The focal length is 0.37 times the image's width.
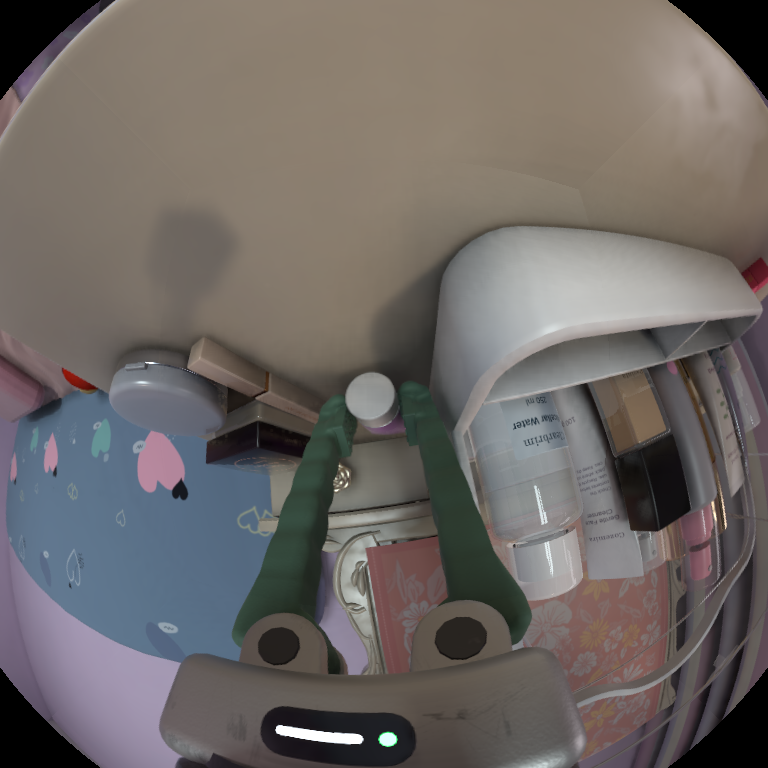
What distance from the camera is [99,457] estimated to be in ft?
1.606

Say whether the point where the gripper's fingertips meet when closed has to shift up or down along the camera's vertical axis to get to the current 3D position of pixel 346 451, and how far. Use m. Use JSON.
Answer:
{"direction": "down", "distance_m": 0.019}

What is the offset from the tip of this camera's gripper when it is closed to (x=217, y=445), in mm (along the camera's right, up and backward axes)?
(-115, -29, -6)

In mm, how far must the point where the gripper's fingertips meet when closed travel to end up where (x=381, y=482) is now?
132

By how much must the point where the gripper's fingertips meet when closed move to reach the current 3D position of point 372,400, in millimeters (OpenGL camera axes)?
(-2, 6, 19)

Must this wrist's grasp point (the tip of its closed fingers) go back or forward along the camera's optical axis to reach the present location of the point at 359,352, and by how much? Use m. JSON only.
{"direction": "back", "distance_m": 0.023}

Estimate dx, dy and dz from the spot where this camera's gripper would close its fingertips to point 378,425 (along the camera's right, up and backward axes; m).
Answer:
(0.001, -0.009, 0.010)

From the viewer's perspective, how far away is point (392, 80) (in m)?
0.042

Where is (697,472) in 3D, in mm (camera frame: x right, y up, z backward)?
(172, -49, -84)

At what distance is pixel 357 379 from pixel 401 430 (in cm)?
6.0

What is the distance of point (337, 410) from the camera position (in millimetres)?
156

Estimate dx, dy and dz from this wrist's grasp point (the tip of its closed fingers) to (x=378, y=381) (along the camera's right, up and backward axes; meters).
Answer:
(0.001, 0.016, 0.015)

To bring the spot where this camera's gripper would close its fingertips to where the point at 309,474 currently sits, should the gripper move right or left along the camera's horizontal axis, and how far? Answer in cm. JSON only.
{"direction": "left", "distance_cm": 2.4}

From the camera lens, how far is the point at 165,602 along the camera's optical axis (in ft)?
1.111

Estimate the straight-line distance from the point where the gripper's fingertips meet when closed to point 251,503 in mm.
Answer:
396

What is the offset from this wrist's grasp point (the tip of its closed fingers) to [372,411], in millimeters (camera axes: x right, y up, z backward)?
(-2, 0, 21)

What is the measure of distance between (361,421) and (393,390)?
0.084 feet

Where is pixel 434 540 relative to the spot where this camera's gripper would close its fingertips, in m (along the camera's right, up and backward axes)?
(0.070, -0.190, -0.162)

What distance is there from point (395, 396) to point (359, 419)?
0.023 metres

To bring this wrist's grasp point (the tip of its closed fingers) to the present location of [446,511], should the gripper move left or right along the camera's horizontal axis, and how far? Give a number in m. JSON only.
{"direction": "right", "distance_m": 0.022}
